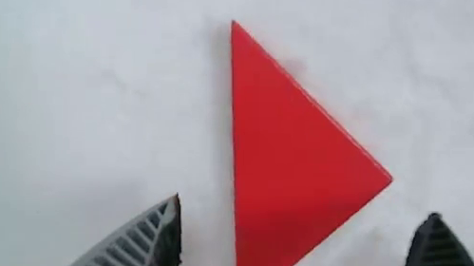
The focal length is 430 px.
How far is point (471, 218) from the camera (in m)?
0.141
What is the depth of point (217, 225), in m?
0.152
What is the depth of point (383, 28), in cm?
12.9
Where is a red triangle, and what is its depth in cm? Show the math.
Location: (284, 172)
Edge pixels: (232, 164), (377, 161)
Apparent size = √((377 - 232)² + (164 - 161)²) = 145 px
Physical size ≈ 4.5 cm
Depth = focal length · physical size / apparent size = 430 · 4.5 / 145 = 13.3 cm
